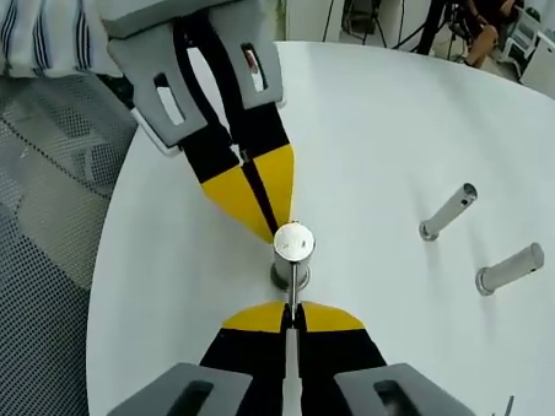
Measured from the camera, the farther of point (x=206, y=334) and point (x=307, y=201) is point (x=307, y=201).
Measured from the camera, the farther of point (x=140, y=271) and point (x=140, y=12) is point (x=140, y=271).
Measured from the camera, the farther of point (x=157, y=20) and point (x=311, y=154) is point (x=311, y=154).
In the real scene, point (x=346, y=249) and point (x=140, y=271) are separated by 15.8 centimeters, point to point.
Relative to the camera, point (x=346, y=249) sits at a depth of 18.7 centimeters.
